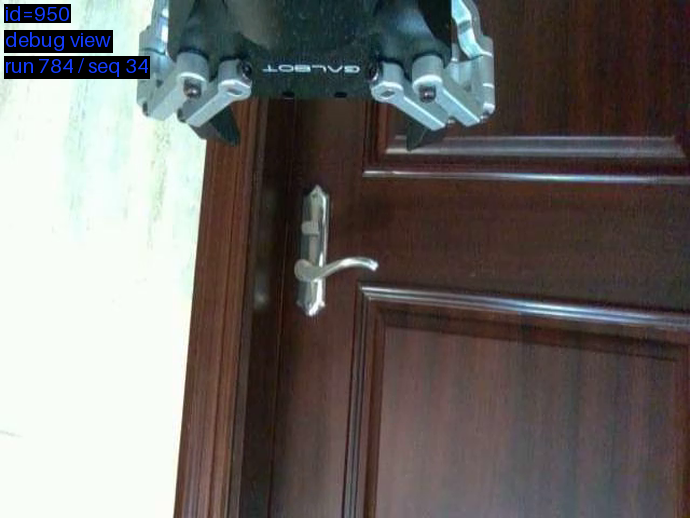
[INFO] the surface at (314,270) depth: 20 in.
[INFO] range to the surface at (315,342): 21 in.
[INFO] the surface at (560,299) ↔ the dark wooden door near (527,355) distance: 3 in.
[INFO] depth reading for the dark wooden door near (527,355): 18 in.
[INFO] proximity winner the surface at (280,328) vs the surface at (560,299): The surface at (560,299).
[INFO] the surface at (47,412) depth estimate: 20 in.
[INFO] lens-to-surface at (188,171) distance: 19 in.
